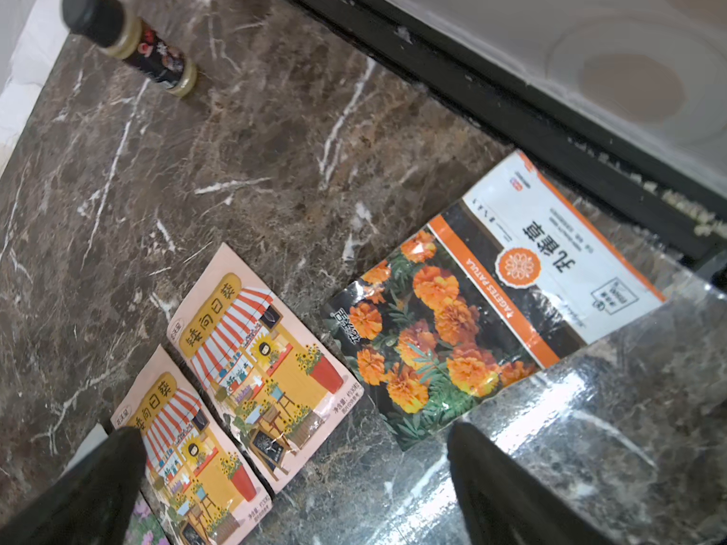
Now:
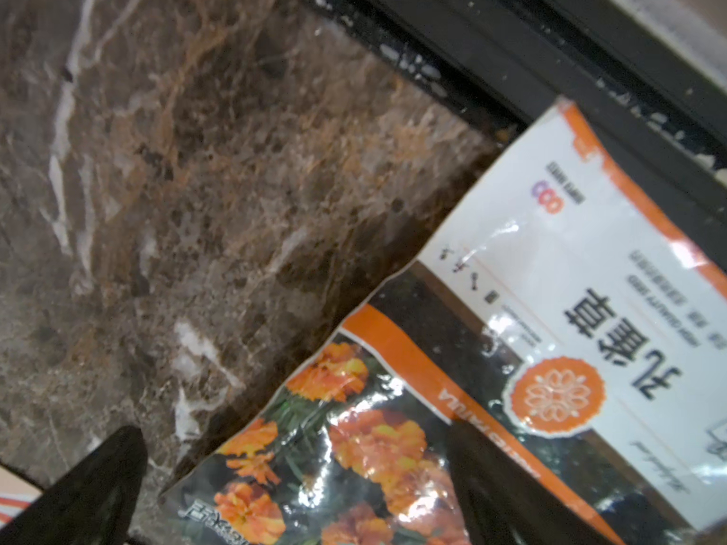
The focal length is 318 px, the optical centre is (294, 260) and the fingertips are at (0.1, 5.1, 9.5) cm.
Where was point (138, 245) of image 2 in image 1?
[350, 170]
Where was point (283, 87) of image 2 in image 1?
[416, 119]
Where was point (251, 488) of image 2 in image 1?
[369, 306]
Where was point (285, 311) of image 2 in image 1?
[404, 199]
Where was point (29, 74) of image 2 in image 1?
[330, 114]
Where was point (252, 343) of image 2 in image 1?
[386, 213]
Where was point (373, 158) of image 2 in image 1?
[446, 141]
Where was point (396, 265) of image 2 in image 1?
[452, 181]
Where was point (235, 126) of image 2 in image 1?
[397, 130]
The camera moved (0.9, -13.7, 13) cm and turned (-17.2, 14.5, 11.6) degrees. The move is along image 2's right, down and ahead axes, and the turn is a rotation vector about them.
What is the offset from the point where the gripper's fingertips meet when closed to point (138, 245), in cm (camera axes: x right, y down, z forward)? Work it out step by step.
Same point in image 1: (350, 170)
Lens distortion: small, but non-square pixels can throw off triangulation
Depth by eye: about 9.5 cm
Right of the camera = (x - centre x) * depth / focal length = (138 - 294) * 9.5 / 318 = -4.7 cm
Down from the camera = (y - centre y) * depth / focal length = (245 - 260) * 9.5 / 318 = -0.4 cm
From the fingertips = (right, down, depth) - fingertips = (-4.7, -0.4, 9.5) - (0.1, 5.1, 9.5) = (-4.8, -5.5, 0.0) cm
Is that point where the fingertips would close? no
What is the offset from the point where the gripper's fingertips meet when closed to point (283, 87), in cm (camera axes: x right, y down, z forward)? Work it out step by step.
Same point in image 1: (416, 119)
Lens distortion: small, but non-square pixels can throw off triangulation
Depth by eye: about 7.8 cm
Right of the camera: about -0.3 cm
Down from the camera: about -3.9 cm
From the fingertips = (right, down, depth) - fingertips = (-0.3, -3.9, 7.8) - (0.1, 5.1, 9.5) = (-0.4, -9.0, -1.7) cm
Is that point where the fingertips would close? no
